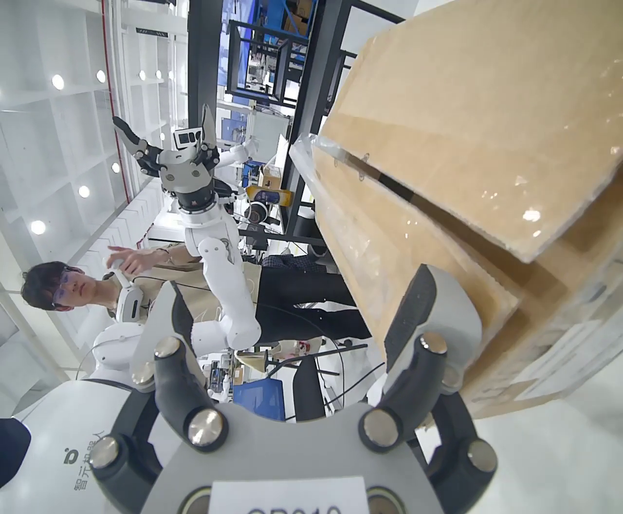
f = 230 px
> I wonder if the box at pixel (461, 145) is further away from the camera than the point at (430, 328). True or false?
true
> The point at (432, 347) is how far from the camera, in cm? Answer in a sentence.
The distance from the camera to the point at (432, 347) is 6.8 cm.
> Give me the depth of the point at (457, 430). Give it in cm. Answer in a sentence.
The distance between the lens and the point at (457, 430) is 6.8 cm.
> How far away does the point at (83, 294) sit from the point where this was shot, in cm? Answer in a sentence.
The z-distance from the camera to the point at (83, 294) is 91.6 cm.
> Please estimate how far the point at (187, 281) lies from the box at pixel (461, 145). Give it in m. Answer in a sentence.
distance from the point at (187, 281) to the box at pixel (461, 145) is roughly 1.015 m
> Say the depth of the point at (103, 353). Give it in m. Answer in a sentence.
The distance from the camera to the point at (103, 353) is 0.456 m.
